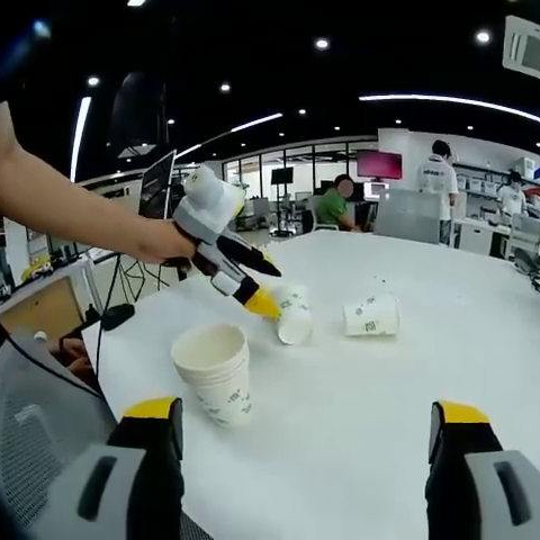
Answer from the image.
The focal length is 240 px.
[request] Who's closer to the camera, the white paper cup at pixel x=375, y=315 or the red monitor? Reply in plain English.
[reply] The white paper cup is the nearer one.
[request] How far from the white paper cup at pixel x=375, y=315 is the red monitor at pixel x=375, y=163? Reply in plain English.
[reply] approx 2.96 metres
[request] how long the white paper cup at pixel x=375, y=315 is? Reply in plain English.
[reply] Somewhere around 0.08 metres.
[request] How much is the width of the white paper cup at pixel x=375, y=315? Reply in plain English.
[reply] It measures about 0.06 metres.
